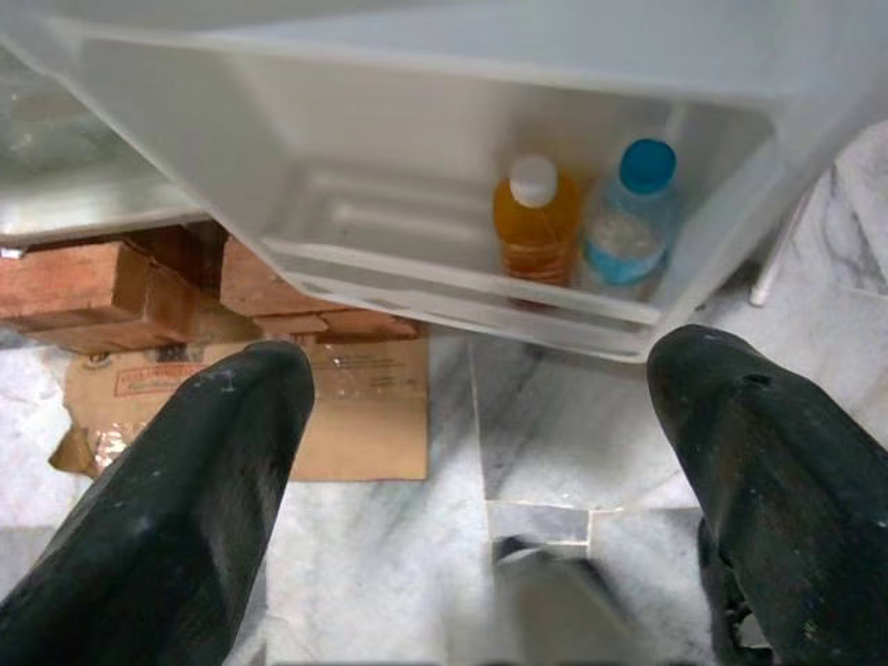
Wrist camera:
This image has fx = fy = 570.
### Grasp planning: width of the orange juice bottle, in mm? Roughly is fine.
64

